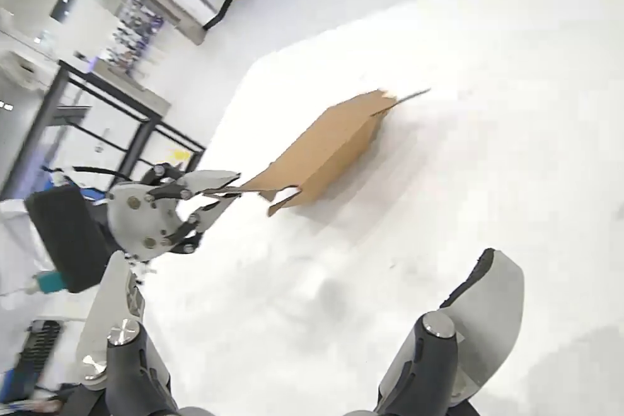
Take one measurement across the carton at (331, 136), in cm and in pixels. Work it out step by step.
Real size ≈ 6.7 cm
Edges: (316, 119), (355, 163)
Apparent size = sqrt((355 - 316)^2 + (163 - 119)^2) = 59 px
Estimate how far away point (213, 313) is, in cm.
45.6
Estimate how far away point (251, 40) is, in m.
2.979
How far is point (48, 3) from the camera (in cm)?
396.0
